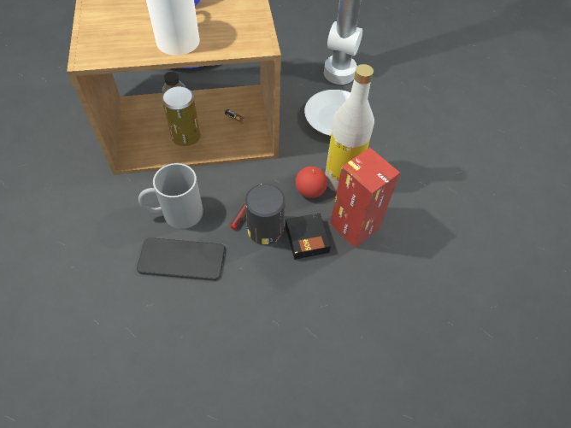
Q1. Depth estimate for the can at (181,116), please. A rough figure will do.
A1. 99 centimetres

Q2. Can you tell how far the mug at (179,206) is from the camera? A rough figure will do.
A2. 90 centimetres

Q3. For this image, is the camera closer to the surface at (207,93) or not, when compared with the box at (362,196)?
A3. no

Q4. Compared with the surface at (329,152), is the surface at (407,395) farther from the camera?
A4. no

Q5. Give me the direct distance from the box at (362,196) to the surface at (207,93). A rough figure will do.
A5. 54 centimetres

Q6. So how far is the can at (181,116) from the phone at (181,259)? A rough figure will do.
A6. 30 centimetres

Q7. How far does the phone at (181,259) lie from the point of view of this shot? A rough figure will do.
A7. 92 centimetres

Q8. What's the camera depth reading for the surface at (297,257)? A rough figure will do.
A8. 93 centimetres

